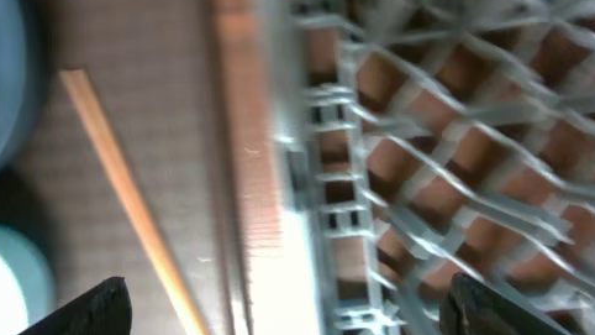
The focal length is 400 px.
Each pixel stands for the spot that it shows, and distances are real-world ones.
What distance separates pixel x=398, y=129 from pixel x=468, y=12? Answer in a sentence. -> My estimate is 7.9 cm.
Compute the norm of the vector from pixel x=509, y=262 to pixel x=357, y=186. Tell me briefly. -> Estimated: 10.5 cm.
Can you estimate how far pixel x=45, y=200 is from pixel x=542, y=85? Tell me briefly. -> approx 33.3 cm
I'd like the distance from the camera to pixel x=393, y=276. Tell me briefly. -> 26.8 cm.
